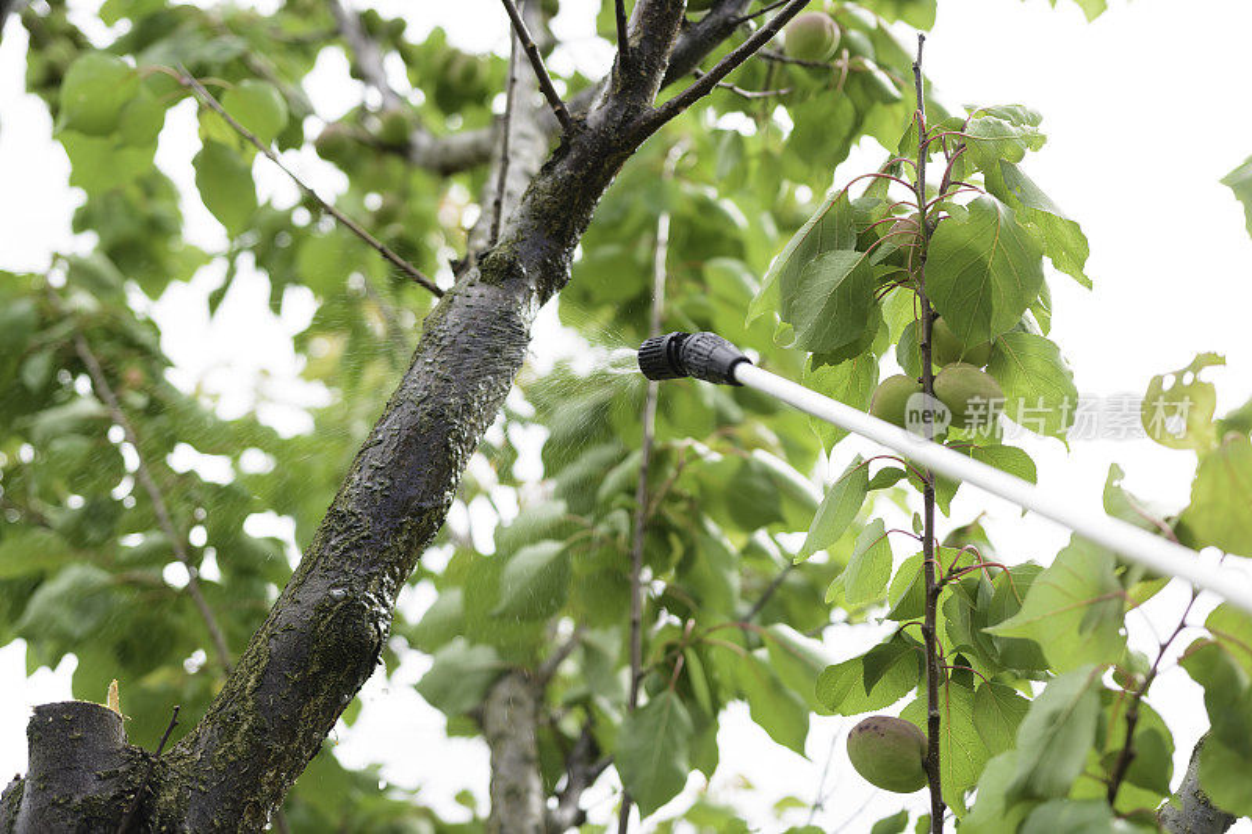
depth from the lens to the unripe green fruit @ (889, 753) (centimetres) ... 61
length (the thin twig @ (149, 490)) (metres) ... 0.36
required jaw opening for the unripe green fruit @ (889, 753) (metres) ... 0.04
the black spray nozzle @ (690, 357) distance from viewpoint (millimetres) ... 646
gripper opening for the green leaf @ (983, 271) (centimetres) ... 7
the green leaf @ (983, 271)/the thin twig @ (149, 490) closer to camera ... green leaf
